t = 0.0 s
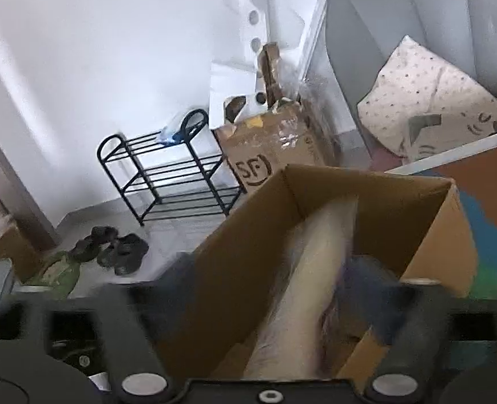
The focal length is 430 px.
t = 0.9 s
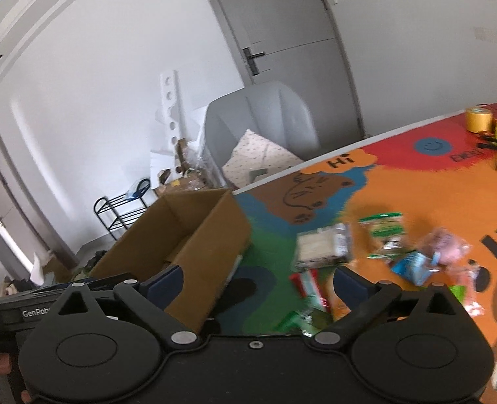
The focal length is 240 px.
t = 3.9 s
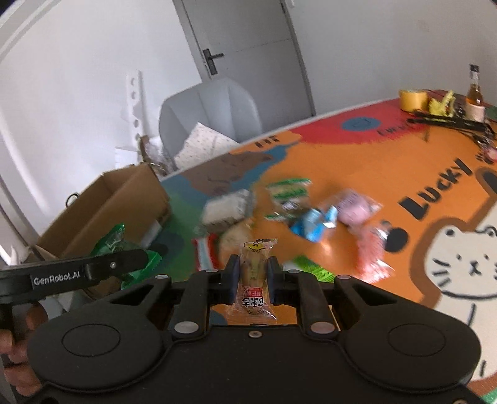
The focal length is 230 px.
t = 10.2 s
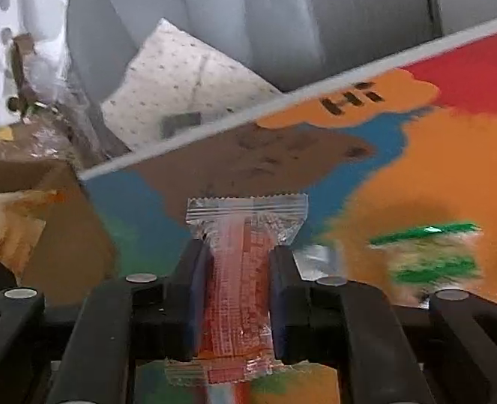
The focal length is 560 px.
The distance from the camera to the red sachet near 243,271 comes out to 0.13 meters.
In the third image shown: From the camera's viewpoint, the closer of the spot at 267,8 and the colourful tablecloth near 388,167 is the colourful tablecloth near 388,167.
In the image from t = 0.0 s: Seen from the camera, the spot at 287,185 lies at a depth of 0.35 meters.
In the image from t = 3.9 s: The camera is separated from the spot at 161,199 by 0.34 meters.
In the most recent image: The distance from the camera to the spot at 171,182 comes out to 0.47 meters.
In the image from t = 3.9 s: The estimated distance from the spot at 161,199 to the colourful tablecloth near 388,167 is 0.35 meters.
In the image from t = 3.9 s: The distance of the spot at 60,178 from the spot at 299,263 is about 2.45 meters.
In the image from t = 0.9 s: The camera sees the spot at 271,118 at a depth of 1.04 meters.
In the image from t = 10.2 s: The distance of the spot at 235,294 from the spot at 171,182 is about 0.35 meters.
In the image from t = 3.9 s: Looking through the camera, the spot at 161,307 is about 0.07 meters away.
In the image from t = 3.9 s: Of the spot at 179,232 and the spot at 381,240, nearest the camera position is the spot at 381,240.
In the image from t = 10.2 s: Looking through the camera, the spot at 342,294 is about 0.10 meters away.
